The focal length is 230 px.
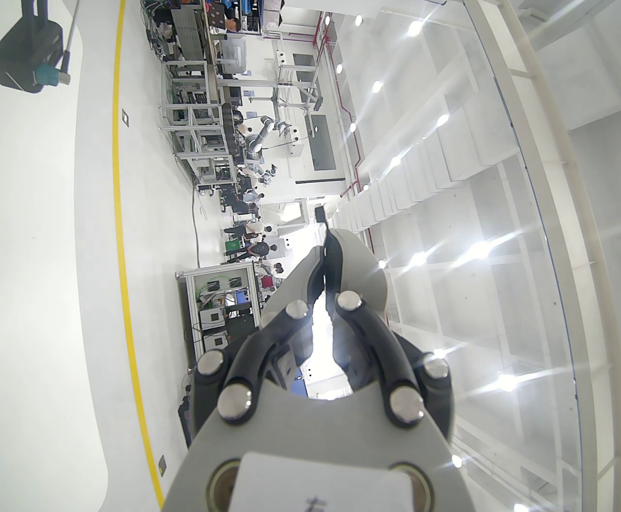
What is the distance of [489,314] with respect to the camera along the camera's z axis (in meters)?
3.473

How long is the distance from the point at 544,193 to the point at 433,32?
331.6 cm

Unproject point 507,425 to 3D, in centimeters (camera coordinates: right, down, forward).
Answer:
(283.0, 274.8, 332.7)

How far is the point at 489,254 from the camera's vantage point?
3.367 m

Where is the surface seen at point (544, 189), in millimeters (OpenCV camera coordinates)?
(2207, -544, 2229)

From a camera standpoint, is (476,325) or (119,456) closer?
(119,456)

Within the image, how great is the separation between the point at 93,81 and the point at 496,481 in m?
7.479

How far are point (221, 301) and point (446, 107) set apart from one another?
4.317 m

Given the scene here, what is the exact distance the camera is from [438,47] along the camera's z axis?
3.593 m

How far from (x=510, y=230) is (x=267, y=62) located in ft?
18.522

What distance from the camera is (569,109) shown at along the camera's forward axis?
7.755 feet

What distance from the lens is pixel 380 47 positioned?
187.12 inches

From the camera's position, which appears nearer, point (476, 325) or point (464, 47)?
point (464, 47)

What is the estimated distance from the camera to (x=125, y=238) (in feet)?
5.833

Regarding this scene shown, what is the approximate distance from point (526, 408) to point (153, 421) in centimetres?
445.5

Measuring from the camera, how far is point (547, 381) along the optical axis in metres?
2.785

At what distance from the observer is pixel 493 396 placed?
3.508m

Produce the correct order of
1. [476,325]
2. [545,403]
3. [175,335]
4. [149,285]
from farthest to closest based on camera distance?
1. [476,325]
2. [545,403]
3. [175,335]
4. [149,285]

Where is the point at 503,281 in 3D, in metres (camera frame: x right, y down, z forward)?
(2.575, 0.517, 3.221)

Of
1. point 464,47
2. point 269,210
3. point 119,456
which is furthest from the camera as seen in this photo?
point 269,210

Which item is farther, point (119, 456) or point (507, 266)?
point (507, 266)

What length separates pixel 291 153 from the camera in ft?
19.573

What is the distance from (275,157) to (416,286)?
14.603ft
